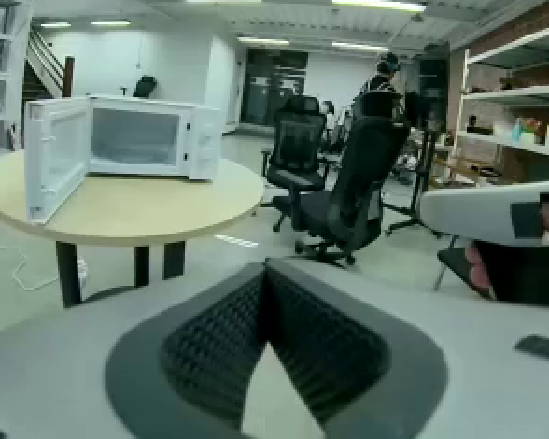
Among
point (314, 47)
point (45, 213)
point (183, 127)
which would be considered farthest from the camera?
point (314, 47)

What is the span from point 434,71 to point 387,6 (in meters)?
1.622

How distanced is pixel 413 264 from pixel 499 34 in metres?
3.331

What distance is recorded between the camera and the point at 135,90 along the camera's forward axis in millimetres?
4592

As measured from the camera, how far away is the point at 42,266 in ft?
4.514

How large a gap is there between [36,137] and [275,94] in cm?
500.6

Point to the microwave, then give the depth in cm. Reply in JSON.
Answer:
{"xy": [129, 141], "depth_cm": 88.9}

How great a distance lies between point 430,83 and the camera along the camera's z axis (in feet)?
6.589

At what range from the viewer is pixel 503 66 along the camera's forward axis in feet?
7.829

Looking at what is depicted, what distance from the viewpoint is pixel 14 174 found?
67.1cm

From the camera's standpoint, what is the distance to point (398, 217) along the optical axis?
9.888ft

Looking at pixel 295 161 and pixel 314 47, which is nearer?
pixel 295 161

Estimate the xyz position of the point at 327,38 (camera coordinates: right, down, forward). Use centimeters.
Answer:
(101.8, -318.6, 429.8)

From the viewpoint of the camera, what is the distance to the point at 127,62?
4379 mm

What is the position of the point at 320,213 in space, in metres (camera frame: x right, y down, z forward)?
(0.231, -0.024, 1.459)

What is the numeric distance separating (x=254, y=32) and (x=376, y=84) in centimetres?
330.2

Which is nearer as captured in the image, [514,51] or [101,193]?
[101,193]

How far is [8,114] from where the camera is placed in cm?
232.6
